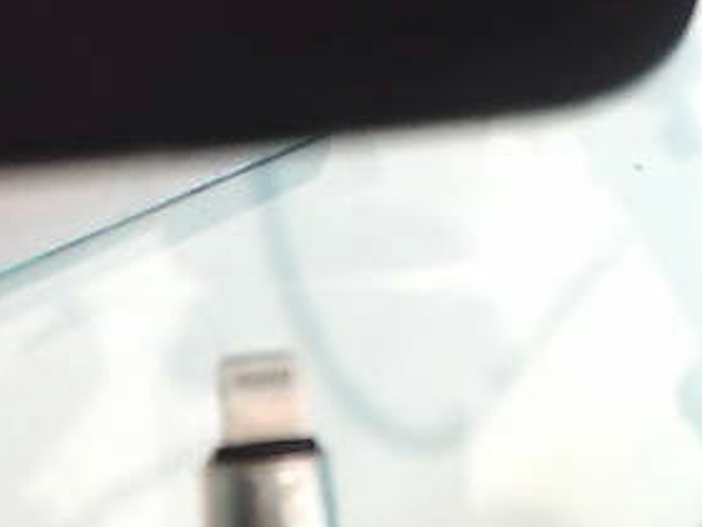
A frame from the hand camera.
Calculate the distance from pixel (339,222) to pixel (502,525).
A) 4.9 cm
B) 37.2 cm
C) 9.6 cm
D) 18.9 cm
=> C)
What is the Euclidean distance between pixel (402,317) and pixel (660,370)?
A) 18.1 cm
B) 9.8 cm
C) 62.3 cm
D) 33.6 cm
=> B)
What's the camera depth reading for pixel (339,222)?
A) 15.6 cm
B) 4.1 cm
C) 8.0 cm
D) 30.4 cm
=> D)
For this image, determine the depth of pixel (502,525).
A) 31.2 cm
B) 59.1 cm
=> A)
